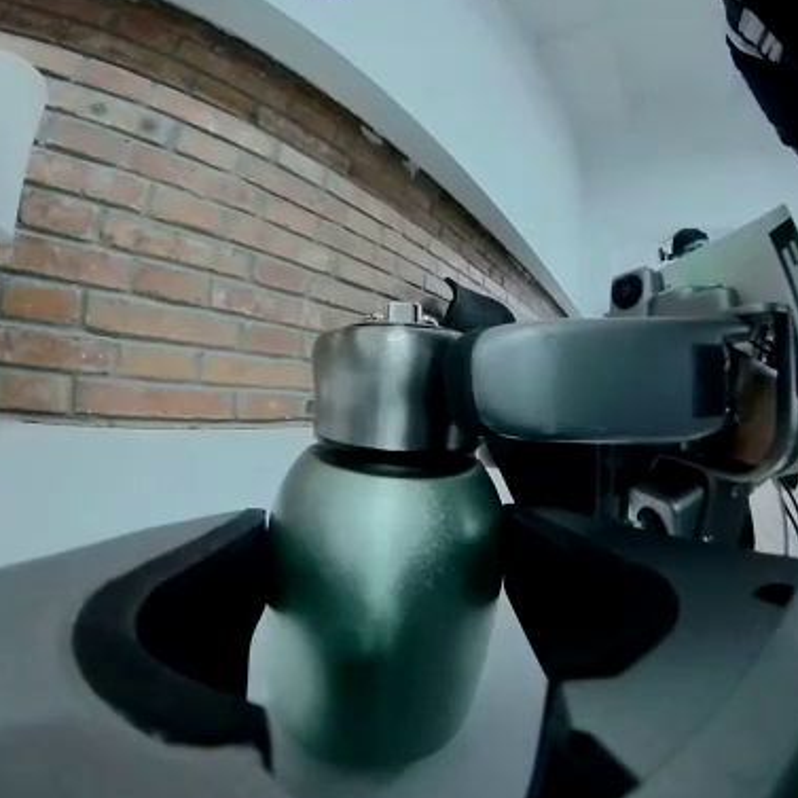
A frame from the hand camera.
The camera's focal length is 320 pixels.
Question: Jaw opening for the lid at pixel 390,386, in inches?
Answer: about 1.4in

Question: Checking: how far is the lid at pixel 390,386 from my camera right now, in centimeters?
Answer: about 8.0cm

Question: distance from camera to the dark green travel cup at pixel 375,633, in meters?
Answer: about 0.069m

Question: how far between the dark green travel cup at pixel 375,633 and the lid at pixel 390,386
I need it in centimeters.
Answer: about 6.7cm

